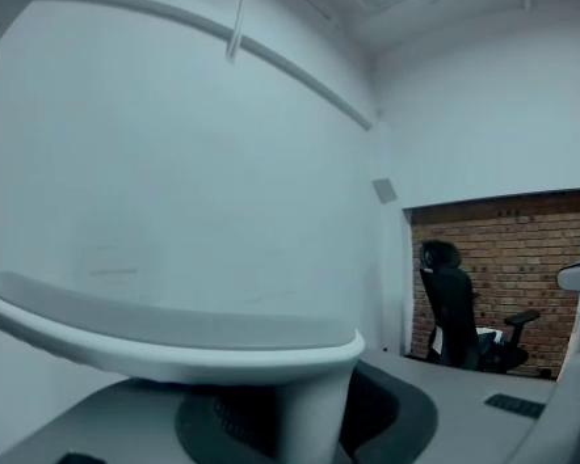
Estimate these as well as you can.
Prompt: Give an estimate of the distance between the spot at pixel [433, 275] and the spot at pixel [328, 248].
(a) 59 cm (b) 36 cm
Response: (a) 59 cm

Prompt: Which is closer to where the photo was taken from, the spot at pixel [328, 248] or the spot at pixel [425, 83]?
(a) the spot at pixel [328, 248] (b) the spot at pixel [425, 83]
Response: (a) the spot at pixel [328, 248]

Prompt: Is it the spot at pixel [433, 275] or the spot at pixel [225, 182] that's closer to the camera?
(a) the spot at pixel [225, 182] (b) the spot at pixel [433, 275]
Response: (a) the spot at pixel [225, 182]

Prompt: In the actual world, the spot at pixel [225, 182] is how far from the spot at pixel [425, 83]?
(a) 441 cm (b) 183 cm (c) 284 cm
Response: (b) 183 cm

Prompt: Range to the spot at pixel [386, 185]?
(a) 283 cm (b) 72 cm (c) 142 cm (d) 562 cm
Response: (c) 142 cm

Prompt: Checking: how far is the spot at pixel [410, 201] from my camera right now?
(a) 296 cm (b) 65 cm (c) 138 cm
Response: (c) 138 cm

